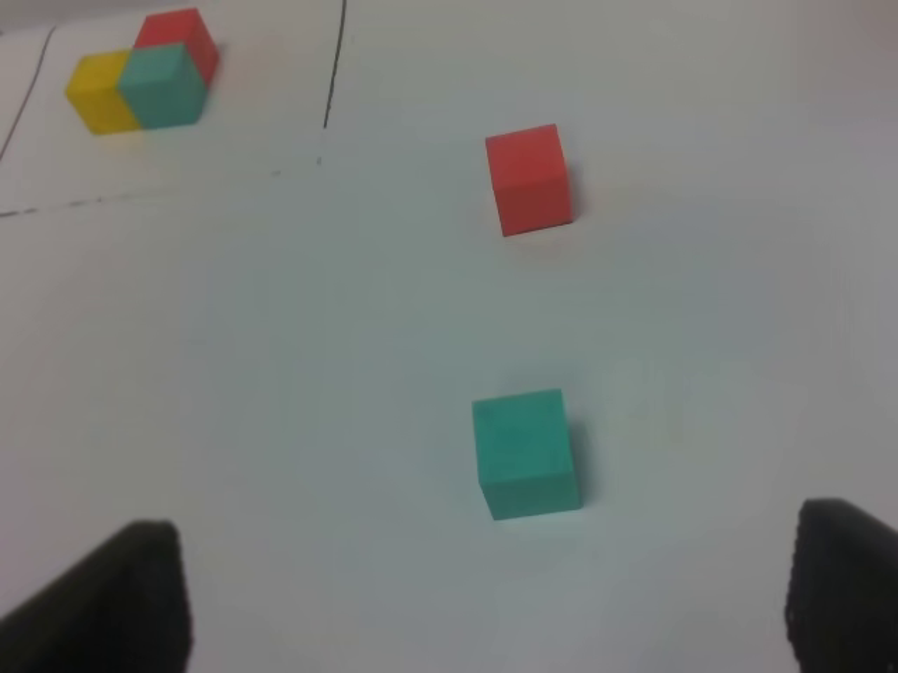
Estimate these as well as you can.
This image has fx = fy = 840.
gripper advance to level with the teal cube at pixel <525, 461> (centimeters) = 20.3
gripper advance to level with the red block at pixel <528, 171> (centimeters) = 35.0
the red block at pixel <528, 171> left or right of hand = right
the teal cube at pixel <525, 461> horizontal offset from tool tip (centimeters) = 2.9 right
